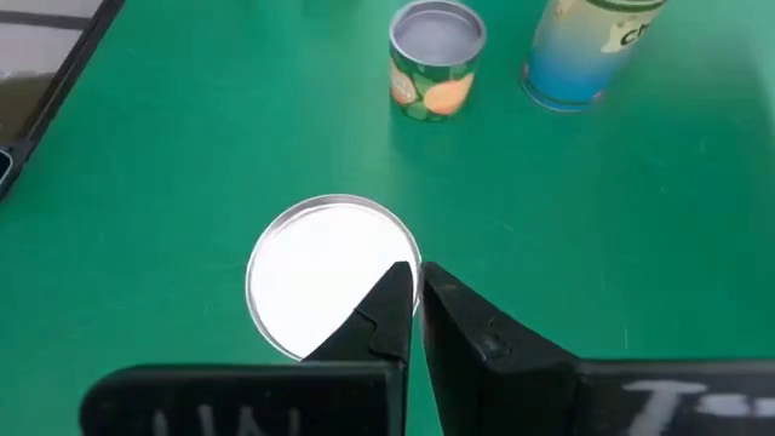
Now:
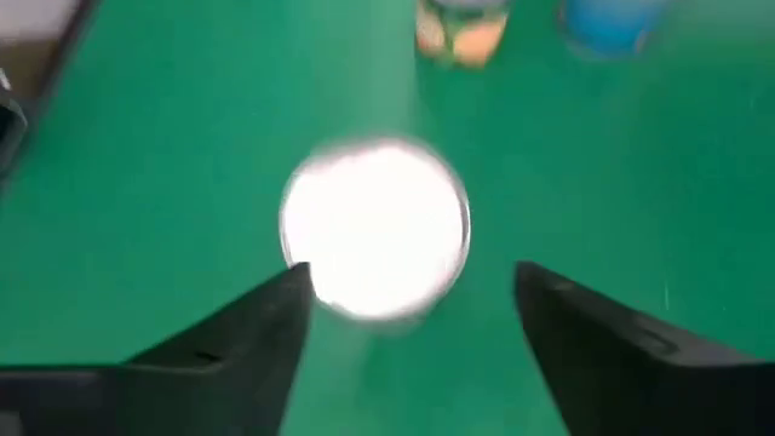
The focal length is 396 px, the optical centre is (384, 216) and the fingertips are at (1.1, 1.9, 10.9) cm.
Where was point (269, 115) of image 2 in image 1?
[247, 164]
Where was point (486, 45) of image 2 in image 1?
[455, 99]
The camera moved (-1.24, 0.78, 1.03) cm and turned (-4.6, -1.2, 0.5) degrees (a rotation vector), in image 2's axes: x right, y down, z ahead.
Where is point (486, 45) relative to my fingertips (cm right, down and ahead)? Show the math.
Match in image 1: (455, 99)
Lens distortion: small
With the camera's turn undone = (455, 99) rotated by (4.6, 1.2, -0.5) degrees = (464, 62)
Disparity in x = 464 - 486 = -22 px
Pixels from centre = 464 - 384 = 80 px
Depth = (focal length · move right - pixels from centre · move ahead) / disparity = (396 · (-1.24) - 80 · 1.03) / (-22) = (-491.04 - 82.4) / (-22) = -573.44 / (-22) = 26.1 cm
Right of the camera = (x - centre x) · depth / focal length = (486 - 384) · 26.1 / 396 = 6.7 cm
Down from the camera = (y - centre y) · depth / focal length = (45 - 216) · 26.1 / 396 = -11.3 cm
Offset = (right, down, depth) - fingertips = (6.7, -11.3, 26.1) - (1.1, 1.9, 10.9) = (5.6, -13.2, 15.2) cm
If I closed now, would that point be between the fingertips? no
